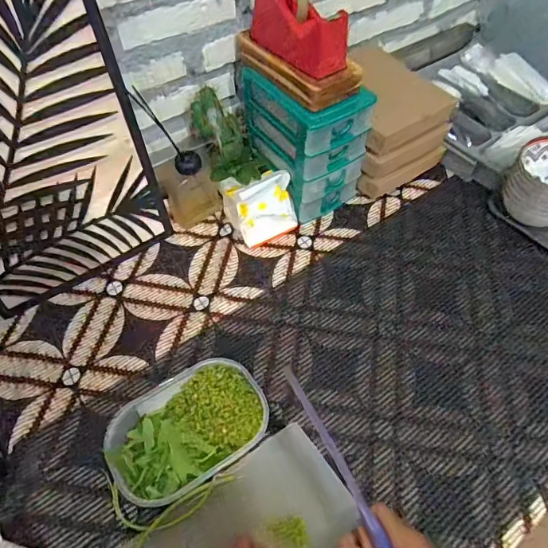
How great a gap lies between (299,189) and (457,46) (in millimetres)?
687

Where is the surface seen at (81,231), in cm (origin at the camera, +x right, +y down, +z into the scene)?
(-29.9, -6.6, 69.7)

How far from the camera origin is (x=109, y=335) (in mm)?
685

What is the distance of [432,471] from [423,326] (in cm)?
21.1

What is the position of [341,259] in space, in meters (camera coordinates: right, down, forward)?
(0.115, -0.025, 0.769)

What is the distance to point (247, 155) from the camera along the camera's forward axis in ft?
2.61

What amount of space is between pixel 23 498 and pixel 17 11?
566 mm

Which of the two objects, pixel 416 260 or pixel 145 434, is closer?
pixel 145 434

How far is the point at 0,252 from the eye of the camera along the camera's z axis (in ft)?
2.12

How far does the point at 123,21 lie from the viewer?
0.62 metres

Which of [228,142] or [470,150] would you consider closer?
[228,142]

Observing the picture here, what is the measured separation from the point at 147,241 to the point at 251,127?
10.95 inches

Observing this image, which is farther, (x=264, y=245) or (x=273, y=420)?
(x=264, y=245)

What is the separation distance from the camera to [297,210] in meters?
0.79

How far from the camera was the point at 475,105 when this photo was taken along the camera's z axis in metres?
0.97

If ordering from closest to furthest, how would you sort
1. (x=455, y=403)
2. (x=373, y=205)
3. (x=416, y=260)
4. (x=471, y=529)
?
(x=471, y=529)
(x=455, y=403)
(x=416, y=260)
(x=373, y=205)

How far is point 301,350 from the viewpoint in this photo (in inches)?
26.14

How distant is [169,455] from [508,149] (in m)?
0.80

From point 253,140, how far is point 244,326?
357 mm

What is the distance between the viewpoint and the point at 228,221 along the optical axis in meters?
0.83

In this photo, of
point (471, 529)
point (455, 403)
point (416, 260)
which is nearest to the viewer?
point (471, 529)

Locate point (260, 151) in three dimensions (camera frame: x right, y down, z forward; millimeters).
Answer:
(-24, -227, 833)

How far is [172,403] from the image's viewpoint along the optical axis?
58.9 centimetres
